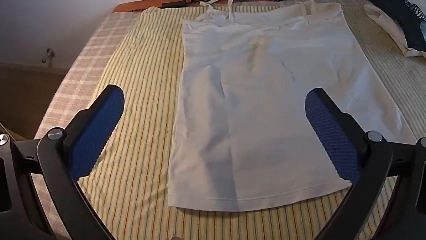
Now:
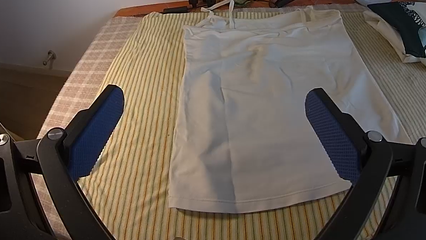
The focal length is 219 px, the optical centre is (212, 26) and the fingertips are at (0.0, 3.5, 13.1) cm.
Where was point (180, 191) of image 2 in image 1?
[180, 190]
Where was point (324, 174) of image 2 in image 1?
[327, 170]
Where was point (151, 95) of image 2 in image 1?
[149, 91]
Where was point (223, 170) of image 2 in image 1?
[224, 167]
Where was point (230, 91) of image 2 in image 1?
[231, 85]
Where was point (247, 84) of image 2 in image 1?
[248, 78]
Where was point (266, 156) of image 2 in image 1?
[268, 152]
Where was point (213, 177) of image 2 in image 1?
[214, 174]
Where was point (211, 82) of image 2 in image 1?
[211, 77]
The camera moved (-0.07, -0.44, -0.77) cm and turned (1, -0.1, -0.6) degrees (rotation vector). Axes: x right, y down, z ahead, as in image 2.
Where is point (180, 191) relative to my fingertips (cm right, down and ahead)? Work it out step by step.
Match in image 1: (180, 190)
Lens distortion: too large to triangulate
Depth ~ 19.6 cm
Right of the camera ~ -3.6 cm
Down from the camera ~ 18.8 cm
Offset = (right, down, depth) - fingertips = (-3.6, 18.8, 19.6) - (0.0, 3.5, 13.1) = (-3.6, 15.3, 6.5) cm
Between the fingers? no
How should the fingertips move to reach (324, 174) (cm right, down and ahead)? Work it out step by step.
Match in image 1: (327, 170)
Lens distortion: too large to triangulate
Depth ~ 20.0 cm
Right of the camera ~ 13.9 cm
Down from the camera ~ 18.3 cm
Offset = (right, down, depth) - fingertips = (13.9, 18.3, 20.0) - (0.0, 3.5, 13.1) = (13.9, 14.8, 6.9) cm
Between the fingers? no
